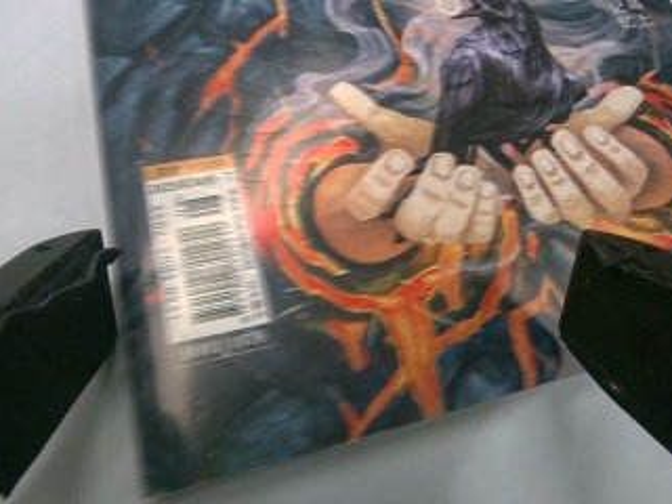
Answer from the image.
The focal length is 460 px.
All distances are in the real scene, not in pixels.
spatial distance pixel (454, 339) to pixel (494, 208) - 3.0 centimetres
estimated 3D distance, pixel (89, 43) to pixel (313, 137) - 5.7 centimetres
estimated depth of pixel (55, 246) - 7.4 centimetres
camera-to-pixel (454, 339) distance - 9.0 centimetres
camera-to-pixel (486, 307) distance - 9.3 centimetres
